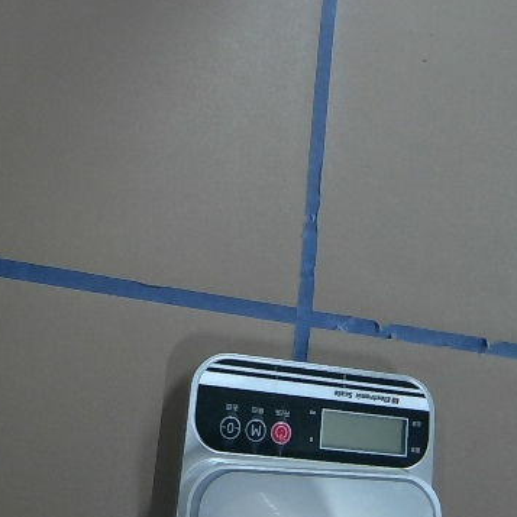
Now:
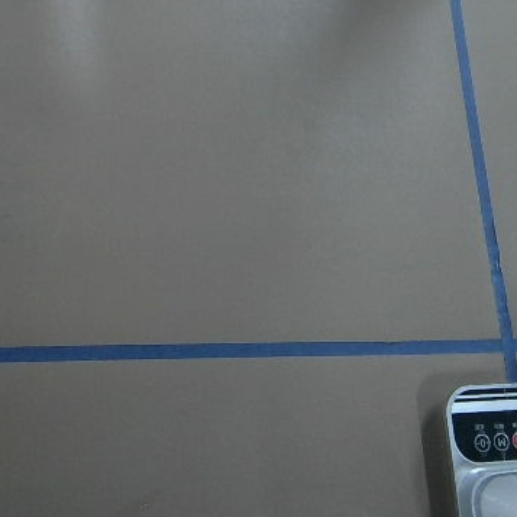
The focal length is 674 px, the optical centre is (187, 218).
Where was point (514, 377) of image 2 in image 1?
[302, 356]
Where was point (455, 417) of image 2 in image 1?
[202, 390]
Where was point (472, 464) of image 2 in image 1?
[210, 451]
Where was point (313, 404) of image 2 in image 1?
[26, 343]
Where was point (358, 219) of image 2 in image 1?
[147, 128]
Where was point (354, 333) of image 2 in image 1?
[104, 265]
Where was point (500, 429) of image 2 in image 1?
[258, 414]
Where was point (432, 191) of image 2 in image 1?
[252, 114]
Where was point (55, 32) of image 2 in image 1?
out of view
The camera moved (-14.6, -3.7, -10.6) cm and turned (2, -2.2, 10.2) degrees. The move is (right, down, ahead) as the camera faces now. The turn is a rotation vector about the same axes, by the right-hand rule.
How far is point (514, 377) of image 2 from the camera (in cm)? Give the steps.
Match in image 1: (302, 356)
Lens distortion: small
Without the rotation = (302, 356) rotated by (-2, 2.2, -10.2) degrees = (355, 356)
Disparity in x = 355 − 514 = -159 px
Pixels from centre = 355 − 187 = 168 px
Depth = (focal length × move right − pixels from centre × move ahead) / disparity = (674 × (-14.6) − 168 × (-10.6)) / (-159) = (-9840.4 − (-1780.8)) / (-159) = -8059.6 / (-159) = 50.7 cm
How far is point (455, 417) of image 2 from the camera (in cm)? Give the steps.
Match in image 1: (202, 390)
Lens distortion: small
Without the rotation = (202, 390) rotated by (-2, 2.2, -10.2) degrees = (261, 408)
Disparity in x = 261 − 455 = -194 px
Pixels from centre = 261 − 187 = 74 px
Depth = (focal length × move right − pixels from centre × move ahead) / disparity = (674 × (-14.6) − 74 × (-10.6)) / (-194) = (-9840.4 − (-784.4)) / (-194) = -9056 / (-194) = 46.7 cm
